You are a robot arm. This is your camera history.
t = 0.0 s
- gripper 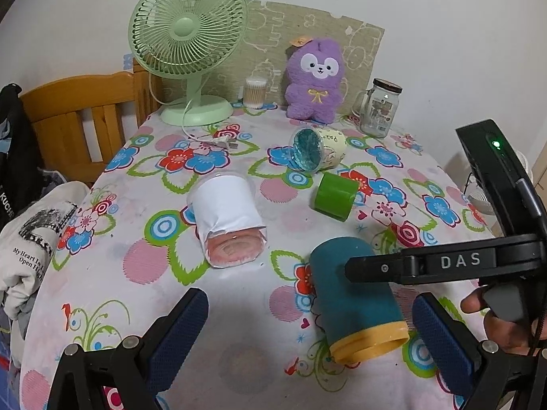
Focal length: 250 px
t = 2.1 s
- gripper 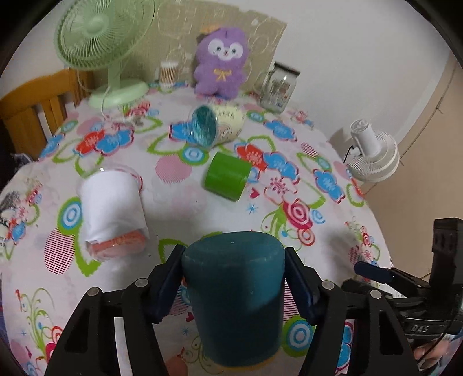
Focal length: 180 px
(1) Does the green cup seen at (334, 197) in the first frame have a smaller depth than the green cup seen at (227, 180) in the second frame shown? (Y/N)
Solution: N
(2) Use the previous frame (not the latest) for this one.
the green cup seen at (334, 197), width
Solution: roughly 1.9 inches
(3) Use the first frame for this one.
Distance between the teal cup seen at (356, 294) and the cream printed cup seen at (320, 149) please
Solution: roughly 9.5 inches
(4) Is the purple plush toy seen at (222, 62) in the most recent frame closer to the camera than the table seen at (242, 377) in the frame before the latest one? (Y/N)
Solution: N
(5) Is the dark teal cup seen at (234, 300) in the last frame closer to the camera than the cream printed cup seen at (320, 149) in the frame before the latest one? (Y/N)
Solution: Y
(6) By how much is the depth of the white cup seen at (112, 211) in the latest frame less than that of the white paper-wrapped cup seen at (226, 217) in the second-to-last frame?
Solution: 3.3 inches
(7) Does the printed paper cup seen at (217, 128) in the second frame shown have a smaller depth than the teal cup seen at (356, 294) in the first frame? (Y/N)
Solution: N
